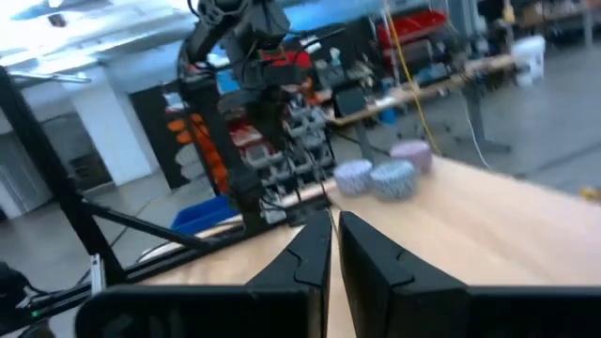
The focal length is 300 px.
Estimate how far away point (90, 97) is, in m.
4.75
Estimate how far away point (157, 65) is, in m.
4.81
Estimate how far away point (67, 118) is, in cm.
474.0
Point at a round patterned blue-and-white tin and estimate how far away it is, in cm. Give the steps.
Location: (392, 175)
Edge pixels: (371, 180), (417, 180)
Size in the image = 417 - 371 = 46 px
Physical size ~ 6.2 cm
Distance = focal length * physical size / size in the image = 300 * 6.2 / 46 = 40.4 cm
